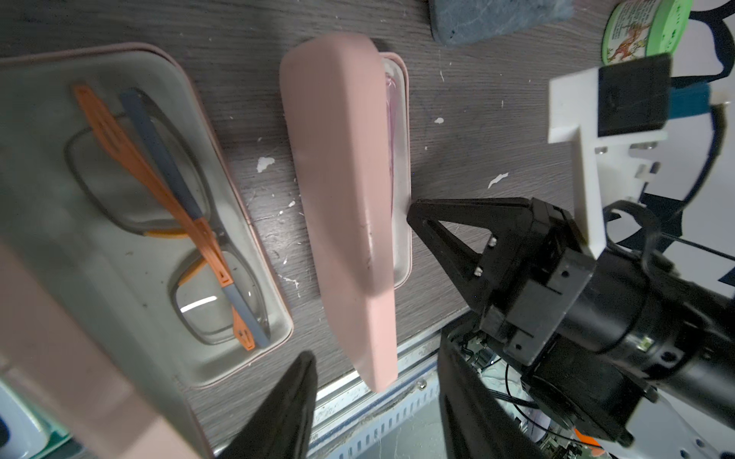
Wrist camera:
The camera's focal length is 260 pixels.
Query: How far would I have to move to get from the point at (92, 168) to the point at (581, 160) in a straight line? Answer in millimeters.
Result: 222 millimeters
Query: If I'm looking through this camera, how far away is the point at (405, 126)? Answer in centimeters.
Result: 17 centimeters
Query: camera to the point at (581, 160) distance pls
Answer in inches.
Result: 5 inches
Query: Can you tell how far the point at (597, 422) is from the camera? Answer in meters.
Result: 0.23 meters
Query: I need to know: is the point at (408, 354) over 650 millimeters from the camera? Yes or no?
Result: no
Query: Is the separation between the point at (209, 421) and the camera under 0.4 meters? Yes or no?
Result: yes
